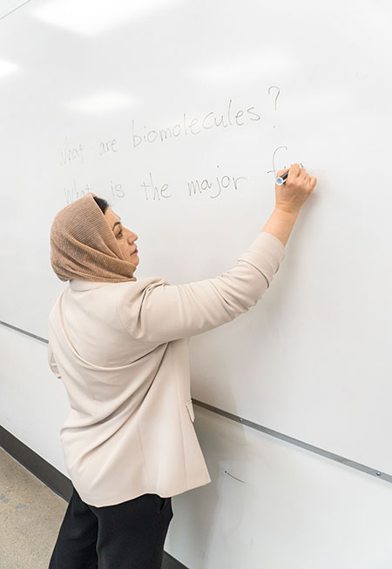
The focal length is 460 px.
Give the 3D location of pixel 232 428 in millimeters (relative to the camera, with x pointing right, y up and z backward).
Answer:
(100, -397, -1271)

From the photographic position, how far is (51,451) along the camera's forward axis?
2121mm

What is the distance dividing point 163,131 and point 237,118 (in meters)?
0.26

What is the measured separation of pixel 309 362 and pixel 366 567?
471mm

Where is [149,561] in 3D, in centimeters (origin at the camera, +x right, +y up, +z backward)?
(-12, -73, -121)

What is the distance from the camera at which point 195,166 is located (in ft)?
3.86

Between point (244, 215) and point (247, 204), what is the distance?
29mm

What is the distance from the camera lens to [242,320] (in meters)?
1.17

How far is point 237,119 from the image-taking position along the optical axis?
106 centimetres

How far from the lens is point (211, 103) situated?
1.11m

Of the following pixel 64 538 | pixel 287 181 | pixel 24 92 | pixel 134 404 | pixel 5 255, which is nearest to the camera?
pixel 287 181

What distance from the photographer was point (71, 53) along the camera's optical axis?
149cm

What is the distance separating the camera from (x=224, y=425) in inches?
50.8

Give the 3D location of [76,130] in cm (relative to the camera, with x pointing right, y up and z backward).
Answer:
(-40, 51, -152)

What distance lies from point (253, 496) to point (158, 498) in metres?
0.26

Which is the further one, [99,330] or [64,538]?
[64,538]

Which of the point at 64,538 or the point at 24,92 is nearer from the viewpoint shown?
the point at 64,538

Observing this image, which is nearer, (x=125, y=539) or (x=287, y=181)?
(x=287, y=181)

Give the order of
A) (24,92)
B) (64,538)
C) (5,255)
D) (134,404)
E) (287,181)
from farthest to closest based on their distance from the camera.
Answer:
(5,255) > (24,92) > (64,538) > (134,404) > (287,181)

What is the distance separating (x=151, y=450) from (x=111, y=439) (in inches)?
4.0

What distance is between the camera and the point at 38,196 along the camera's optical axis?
5.75ft

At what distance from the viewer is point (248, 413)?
1201 millimetres

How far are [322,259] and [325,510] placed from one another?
0.59 m
